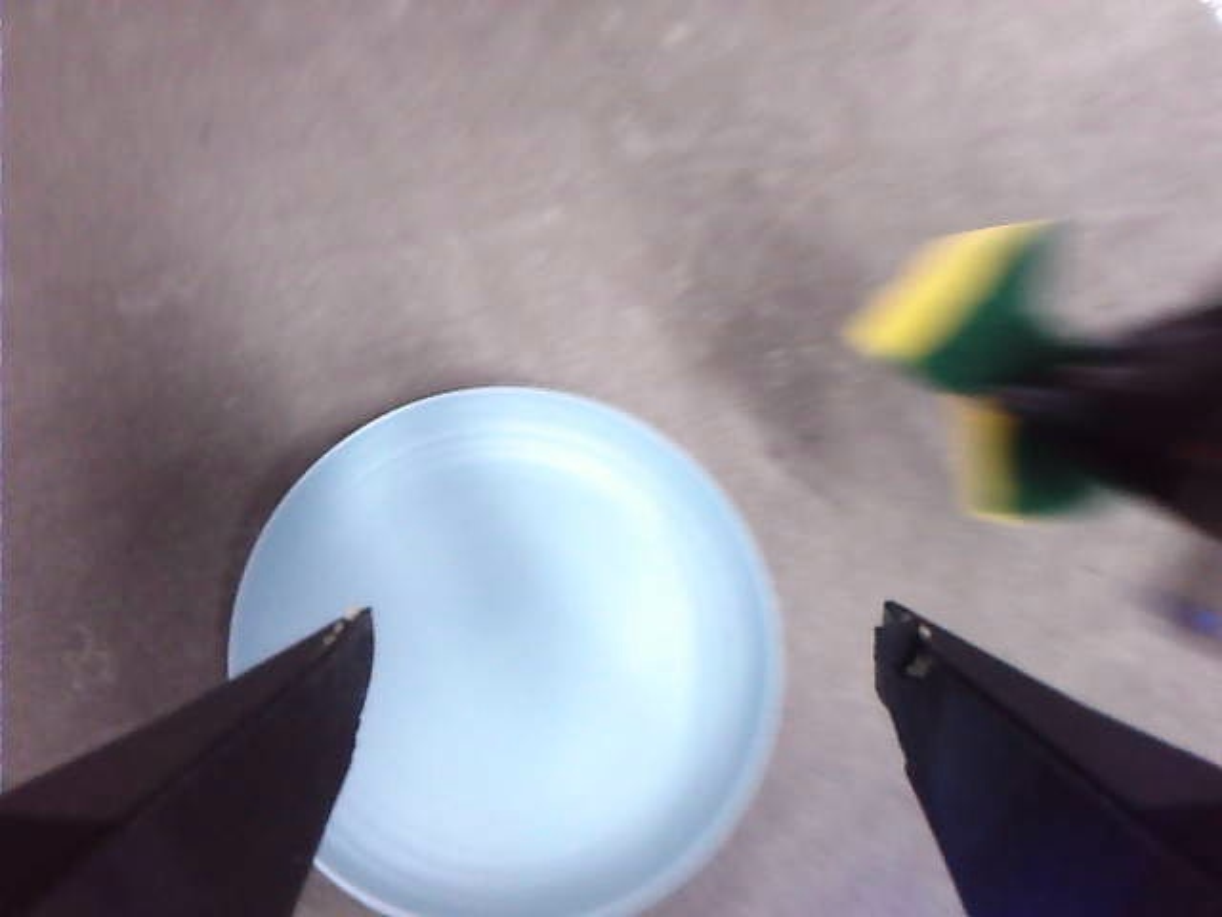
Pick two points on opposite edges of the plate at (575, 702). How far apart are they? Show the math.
Physical size ≈ 20.5 cm
Edge pixels: (230, 652), (779, 652)
Size in pixels = 779 - 230 = 549 px
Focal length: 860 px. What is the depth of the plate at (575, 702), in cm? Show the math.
Depth = focal length * physical size / size in pixels = 860 * 20.5 / 549 = 32.1 cm
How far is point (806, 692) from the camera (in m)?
0.370
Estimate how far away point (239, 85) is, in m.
0.399
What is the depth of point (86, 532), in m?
0.307
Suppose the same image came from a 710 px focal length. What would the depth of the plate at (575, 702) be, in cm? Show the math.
Depth = focal length * physical size / size in pixels = 710 * 20.5 / 549 = 26.5 cm
